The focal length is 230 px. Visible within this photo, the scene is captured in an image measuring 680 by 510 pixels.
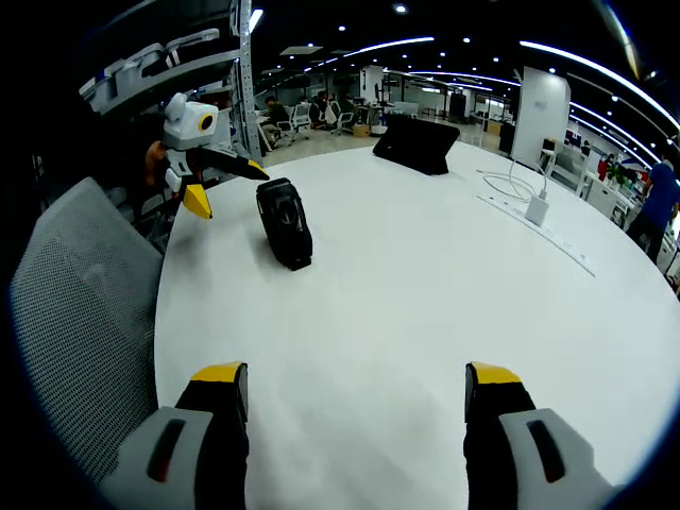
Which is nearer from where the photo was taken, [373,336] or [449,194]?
[373,336]

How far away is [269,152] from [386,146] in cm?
393.2

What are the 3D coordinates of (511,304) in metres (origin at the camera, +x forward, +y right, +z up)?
(0.199, 0.180, -0.048)

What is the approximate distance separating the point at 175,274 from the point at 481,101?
7.038 metres

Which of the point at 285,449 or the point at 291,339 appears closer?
the point at 285,449

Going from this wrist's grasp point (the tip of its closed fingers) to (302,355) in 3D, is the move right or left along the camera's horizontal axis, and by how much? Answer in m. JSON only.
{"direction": "left", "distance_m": 0.043}

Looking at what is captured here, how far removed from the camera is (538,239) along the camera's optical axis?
0.955 ft

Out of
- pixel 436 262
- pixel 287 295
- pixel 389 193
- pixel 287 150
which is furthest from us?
pixel 287 150

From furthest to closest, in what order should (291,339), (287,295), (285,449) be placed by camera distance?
(287,295) → (291,339) → (285,449)

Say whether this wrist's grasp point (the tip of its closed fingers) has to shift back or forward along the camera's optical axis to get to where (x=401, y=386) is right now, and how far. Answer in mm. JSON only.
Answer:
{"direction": "forward", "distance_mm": 25}

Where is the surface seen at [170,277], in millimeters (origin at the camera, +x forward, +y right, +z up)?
(247, -253, -24)

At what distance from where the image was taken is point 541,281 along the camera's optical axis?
0.722 feet

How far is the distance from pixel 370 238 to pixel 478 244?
155mm

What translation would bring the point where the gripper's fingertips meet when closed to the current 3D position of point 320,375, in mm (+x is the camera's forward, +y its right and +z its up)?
(34, -26, -28)

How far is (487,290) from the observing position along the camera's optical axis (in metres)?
0.217

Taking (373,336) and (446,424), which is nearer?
(446,424)

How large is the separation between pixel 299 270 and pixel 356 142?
4171 mm

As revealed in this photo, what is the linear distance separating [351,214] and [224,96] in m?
1.220

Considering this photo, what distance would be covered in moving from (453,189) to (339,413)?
454 millimetres

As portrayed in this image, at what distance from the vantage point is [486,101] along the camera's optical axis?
13.418ft

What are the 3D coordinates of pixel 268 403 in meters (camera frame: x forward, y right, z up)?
(0.140, -0.061, -0.109)

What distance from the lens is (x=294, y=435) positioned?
0.399 ft

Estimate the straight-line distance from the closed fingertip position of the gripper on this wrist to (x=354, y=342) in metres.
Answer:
0.058

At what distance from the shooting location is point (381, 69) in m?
4.464

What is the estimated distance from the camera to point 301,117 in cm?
398.5

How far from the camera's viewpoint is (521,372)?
14.0cm

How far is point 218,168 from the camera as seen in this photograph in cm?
28.7
